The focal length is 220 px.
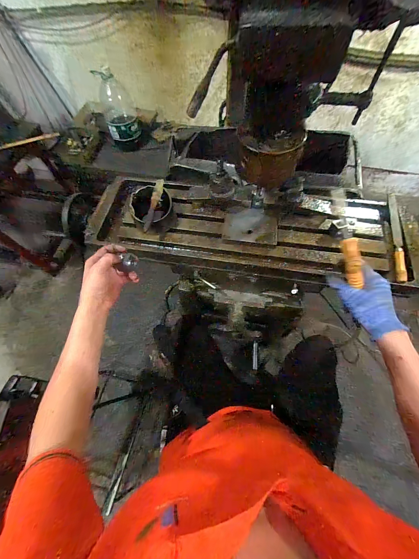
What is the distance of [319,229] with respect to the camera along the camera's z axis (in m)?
0.539

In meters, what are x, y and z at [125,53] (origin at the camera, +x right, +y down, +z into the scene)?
(-0.493, -1.320, 1.310)

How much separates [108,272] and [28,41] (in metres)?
1.943

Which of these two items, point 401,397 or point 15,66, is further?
point 15,66

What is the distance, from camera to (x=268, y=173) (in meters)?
0.524

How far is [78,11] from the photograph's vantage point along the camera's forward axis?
1.244 m

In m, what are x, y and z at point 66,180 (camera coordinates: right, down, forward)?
(-0.933, -0.645, 1.466)

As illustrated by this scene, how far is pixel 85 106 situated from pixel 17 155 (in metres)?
0.649

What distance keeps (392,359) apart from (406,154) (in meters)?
1.822

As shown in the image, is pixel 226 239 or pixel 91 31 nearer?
pixel 226 239

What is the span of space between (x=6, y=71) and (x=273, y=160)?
194.8cm

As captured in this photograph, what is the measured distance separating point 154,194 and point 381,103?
157.2 cm

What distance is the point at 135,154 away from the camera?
1.386 metres

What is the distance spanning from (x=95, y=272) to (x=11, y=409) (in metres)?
0.513

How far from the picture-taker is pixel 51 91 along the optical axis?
1525 millimetres

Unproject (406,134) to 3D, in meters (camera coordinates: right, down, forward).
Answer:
(1.220, -0.900, 1.389)

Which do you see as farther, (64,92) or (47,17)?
(64,92)

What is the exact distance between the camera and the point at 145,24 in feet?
4.141

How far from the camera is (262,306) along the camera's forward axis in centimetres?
66.5

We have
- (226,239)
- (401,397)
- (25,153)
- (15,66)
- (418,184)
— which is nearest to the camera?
(401,397)

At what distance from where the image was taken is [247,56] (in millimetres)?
347

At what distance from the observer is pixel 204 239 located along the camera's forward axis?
551 mm

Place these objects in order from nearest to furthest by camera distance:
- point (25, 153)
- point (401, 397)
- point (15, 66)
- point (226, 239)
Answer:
1. point (401, 397)
2. point (226, 239)
3. point (25, 153)
4. point (15, 66)
